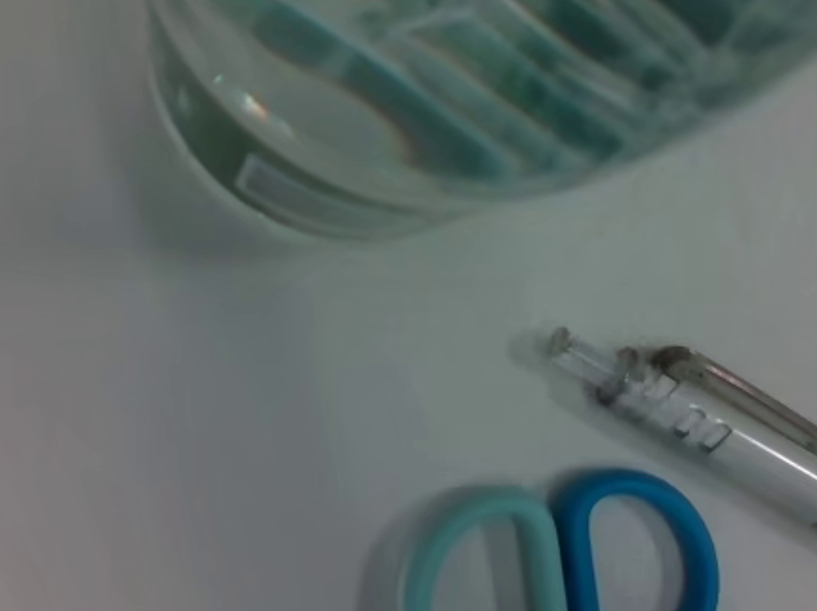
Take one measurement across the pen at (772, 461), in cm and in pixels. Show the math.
Physical size: about 1.5 cm
Edge pixels: (754, 493), (799, 416)
Size in the image = sqrt((799 - 754)^2 + (493 - 416)^2) = 89 px
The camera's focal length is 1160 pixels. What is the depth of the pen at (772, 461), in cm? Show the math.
Depth = focal length * physical size / size in the image = 1160 * 1.5 / 89 = 19.6 cm
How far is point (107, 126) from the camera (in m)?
0.187
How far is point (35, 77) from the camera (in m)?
0.186
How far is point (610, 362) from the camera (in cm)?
19.3
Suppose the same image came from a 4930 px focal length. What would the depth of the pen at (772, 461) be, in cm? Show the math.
Depth = focal length * physical size / size in the image = 4930 * 1.5 / 89 = 83.1 cm
